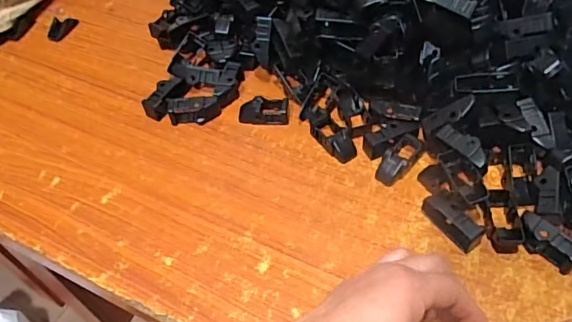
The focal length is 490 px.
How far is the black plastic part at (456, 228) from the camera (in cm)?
39.2
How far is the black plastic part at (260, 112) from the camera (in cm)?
48.6
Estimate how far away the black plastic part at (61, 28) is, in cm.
59.9
